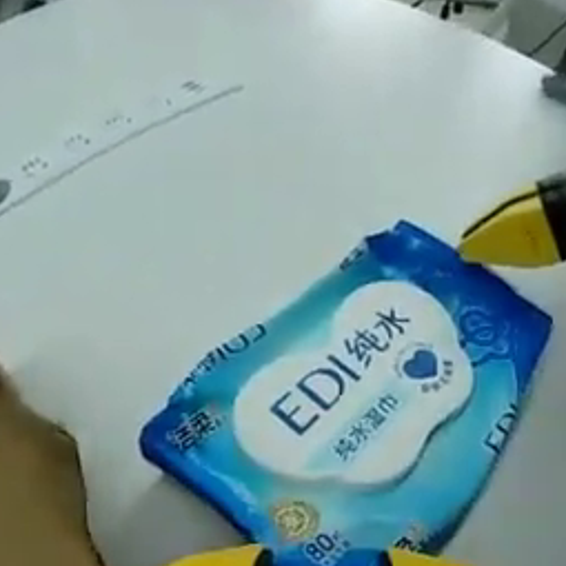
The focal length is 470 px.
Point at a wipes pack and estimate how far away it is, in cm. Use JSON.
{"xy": [340, 427], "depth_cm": 17.8}
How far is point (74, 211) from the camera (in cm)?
28.3
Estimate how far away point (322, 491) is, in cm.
16.4
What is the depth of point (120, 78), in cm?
39.6
